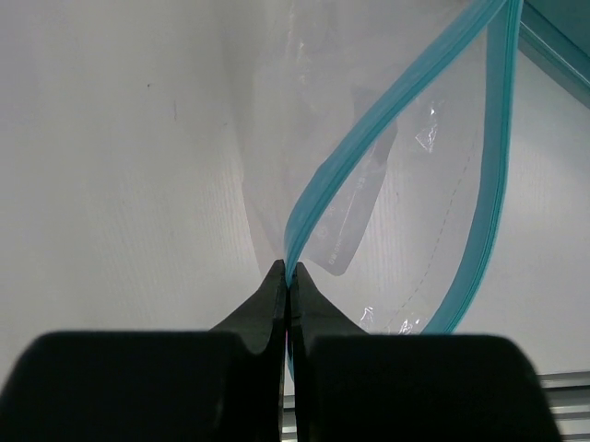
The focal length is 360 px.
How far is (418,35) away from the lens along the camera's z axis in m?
0.303

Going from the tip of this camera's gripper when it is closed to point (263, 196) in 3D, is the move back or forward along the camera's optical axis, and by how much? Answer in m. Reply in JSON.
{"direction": "forward", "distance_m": 0.193}

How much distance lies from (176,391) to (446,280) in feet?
1.207

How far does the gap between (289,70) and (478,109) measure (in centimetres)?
17.1

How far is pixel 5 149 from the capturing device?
0.344 meters

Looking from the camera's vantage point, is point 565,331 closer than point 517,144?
No

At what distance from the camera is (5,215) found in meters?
0.362

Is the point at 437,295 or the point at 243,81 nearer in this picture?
the point at 243,81

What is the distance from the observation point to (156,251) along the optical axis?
365mm

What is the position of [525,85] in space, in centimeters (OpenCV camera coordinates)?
(20.0, -12.1, 31.0)

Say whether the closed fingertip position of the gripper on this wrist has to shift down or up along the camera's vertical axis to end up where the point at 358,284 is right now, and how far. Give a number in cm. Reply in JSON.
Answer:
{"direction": "down", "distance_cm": 4.1}

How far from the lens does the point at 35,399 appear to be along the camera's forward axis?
30 millimetres

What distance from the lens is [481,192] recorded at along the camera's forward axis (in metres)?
0.334

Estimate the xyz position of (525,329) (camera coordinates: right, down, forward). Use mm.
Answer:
(238, 109, 370)

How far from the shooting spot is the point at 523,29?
293 millimetres

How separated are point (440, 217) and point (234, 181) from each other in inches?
7.85

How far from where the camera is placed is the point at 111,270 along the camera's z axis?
0.373m

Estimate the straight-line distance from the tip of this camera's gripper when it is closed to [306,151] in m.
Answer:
0.195

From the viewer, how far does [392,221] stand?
346 mm

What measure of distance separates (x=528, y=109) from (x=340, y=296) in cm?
24.4

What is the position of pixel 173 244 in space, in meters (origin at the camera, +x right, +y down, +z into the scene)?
(-0.124, 0.020, 0.362)

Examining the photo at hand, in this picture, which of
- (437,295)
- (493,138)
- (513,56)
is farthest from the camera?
(437,295)

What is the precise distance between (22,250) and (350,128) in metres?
0.357

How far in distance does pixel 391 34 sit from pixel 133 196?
28.0 cm

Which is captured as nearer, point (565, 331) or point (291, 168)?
point (291, 168)

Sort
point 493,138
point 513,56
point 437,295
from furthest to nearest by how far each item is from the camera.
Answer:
point 437,295
point 493,138
point 513,56

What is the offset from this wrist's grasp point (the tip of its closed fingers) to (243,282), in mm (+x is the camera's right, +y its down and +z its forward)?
(-52, 40, 221)
